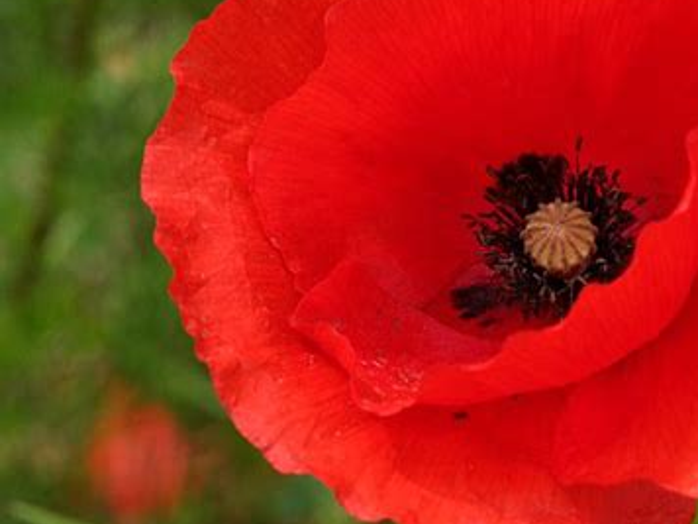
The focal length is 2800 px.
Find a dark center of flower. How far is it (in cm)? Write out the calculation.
Position in the image: (548, 236)
Edge pixels: (461, 314), (618, 173)
Size in pixels = sqrt((618 - 461)^2 + (314 - 173)^2) = 211 px
True size ≈ 2.2 cm
Distance from the camera = focal length * true size / size in pixels = 2800 * 2.2 / 211 = 29.2 cm
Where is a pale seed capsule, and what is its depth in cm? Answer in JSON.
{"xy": [559, 238], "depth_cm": 28.2}
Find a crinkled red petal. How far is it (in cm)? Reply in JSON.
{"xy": [495, 106], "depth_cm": 28.3}
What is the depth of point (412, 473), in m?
0.249
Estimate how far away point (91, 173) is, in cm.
39.9
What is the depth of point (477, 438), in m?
0.254
